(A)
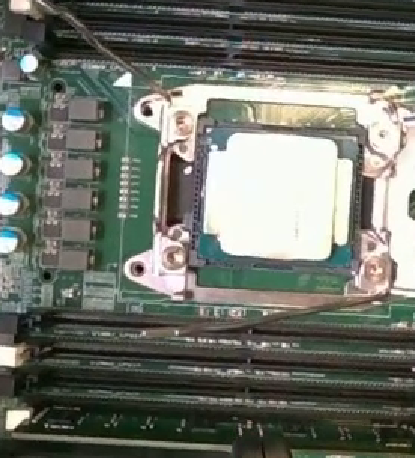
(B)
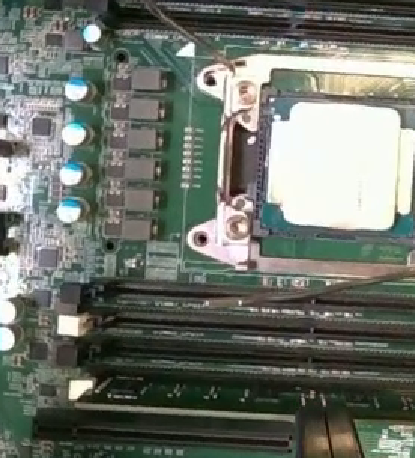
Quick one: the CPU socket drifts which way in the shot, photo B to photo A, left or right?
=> left
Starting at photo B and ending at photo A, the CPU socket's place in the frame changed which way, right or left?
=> left
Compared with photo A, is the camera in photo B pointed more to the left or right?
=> left
